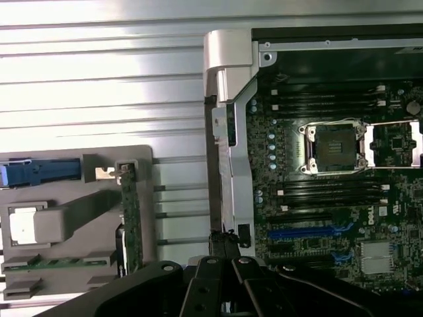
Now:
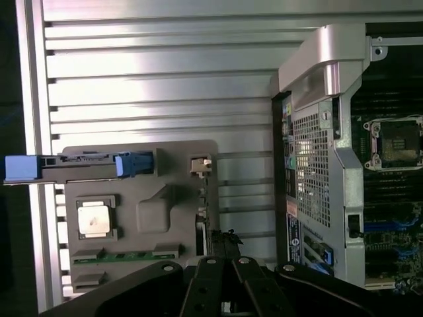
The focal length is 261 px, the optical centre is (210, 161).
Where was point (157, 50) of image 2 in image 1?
[94, 55]
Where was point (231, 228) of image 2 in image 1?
[168, 233]
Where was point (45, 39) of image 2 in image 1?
out of view
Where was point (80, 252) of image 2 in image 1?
[14, 259]
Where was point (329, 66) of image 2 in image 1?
[220, 72]
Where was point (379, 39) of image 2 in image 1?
[267, 45]
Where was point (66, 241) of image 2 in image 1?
[2, 247]
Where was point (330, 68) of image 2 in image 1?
[221, 74]
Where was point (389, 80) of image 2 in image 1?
[323, 83]
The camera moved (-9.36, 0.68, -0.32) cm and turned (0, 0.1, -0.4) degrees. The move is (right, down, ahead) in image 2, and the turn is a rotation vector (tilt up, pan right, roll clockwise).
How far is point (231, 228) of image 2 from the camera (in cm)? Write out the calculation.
In image 1: (168, 233)
Lens distortion: small
With the camera's turn undone = (168, 233) rotated by (0, -0.1, 0.4) degrees = (167, 233)
Disparity in x = 167 - 231 = -64 px
Pixels from centre = 167 - 210 = -43 px
Depth = (focal length · move right - pixels from centre · move ahead) / disparity = (261 · (-9.36) - (-43) · (-0.32)) / (-64) = (-2442.96 - 13.76) / (-64) = -2456.72 / (-64) = 38.4 cm
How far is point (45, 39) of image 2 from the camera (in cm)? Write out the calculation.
In image 1: out of view, so can't triangulate
Depth ≈ 36.9 cm
